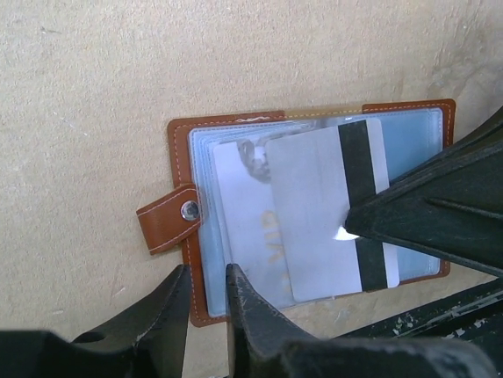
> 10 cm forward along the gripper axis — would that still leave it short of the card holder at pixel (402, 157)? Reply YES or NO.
NO
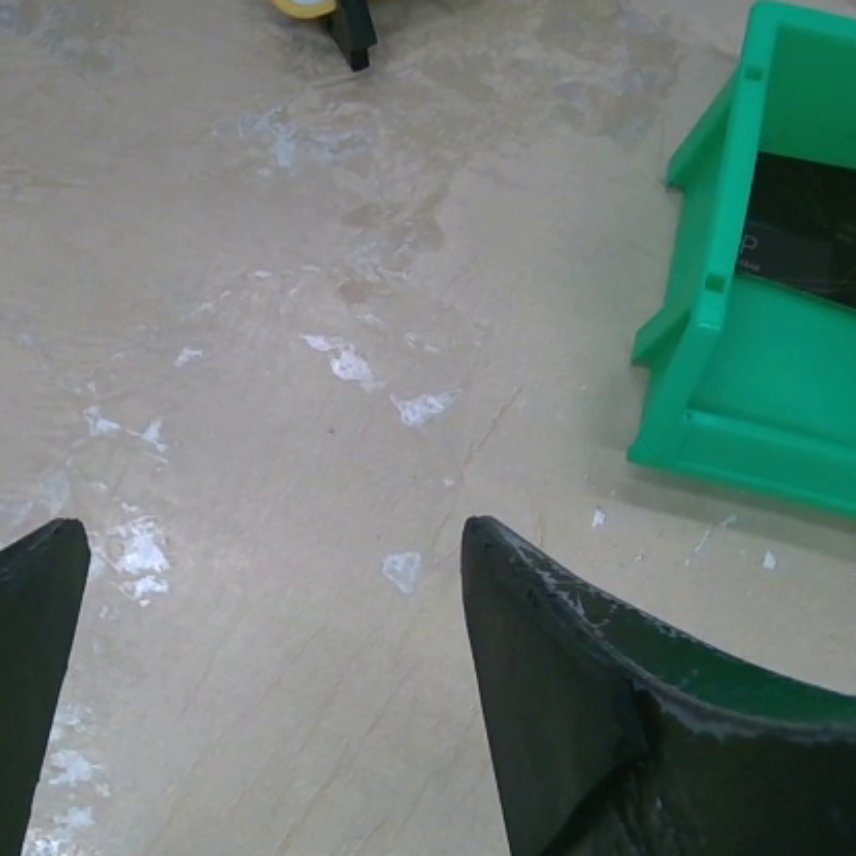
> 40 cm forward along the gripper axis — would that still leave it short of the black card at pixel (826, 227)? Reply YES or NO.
NO
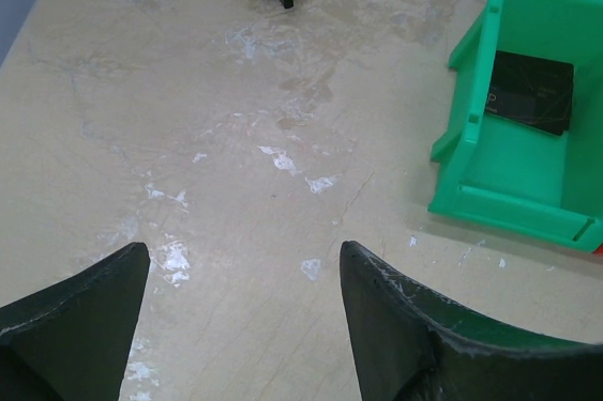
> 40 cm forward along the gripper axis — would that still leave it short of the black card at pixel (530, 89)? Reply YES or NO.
NO
